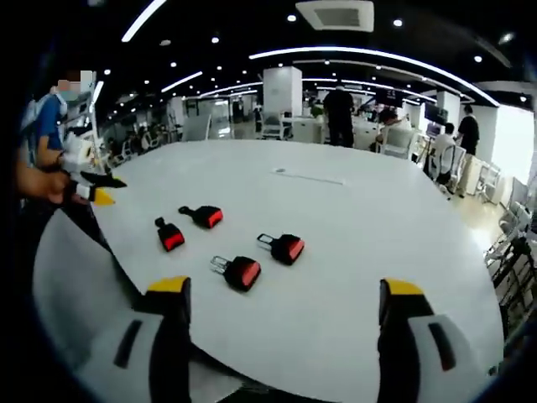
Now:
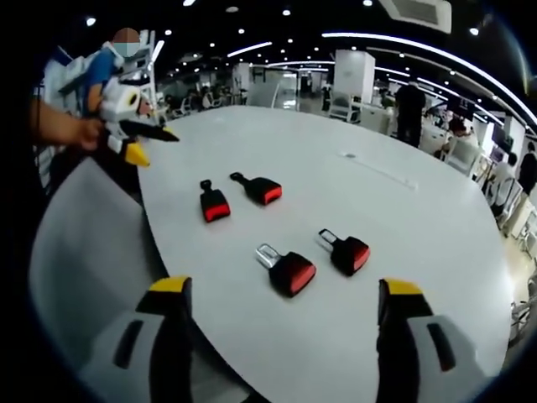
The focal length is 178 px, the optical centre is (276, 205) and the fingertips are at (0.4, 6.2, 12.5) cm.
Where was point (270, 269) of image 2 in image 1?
[223, 273]
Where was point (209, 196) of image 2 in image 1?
[164, 230]
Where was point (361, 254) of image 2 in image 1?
[294, 245]
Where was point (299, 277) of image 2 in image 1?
[248, 274]
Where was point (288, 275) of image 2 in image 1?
[239, 275]
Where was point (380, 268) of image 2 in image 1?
[317, 254]
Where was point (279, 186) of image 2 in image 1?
[220, 210]
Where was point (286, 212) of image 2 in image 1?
[229, 229]
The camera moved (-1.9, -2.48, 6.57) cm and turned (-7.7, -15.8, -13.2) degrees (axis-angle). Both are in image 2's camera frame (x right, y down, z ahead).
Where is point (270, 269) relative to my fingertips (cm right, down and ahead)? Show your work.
Same point in image 1: (223, 273)
Lens distortion: too large to triangulate
Depth ≈ 22.7 cm
Right of the camera ≈ -0.8 cm
Down from the camera ≈ 8.5 cm
From the fingertips = (right, down, depth) − fingertips = (-0.8, 8.5, 22.7) − (0.4, 6.2, 12.5) = (-1.2, 2.3, 10.2) cm
Between the fingers? no
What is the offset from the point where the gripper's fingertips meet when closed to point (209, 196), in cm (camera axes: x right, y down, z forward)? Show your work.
Same point in image 1: (164, 230)
Lens distortion: too large to triangulate
Depth ≈ 33.1 cm
Right of the camera ≈ -13.2 cm
Down from the camera ≈ -1.6 cm
From the fingertips = (right, down, depth) − fingertips = (-13.2, -1.6, 33.1) − (0.4, 6.2, 12.5) = (-13.6, -7.8, 20.6) cm
Between the fingers? no
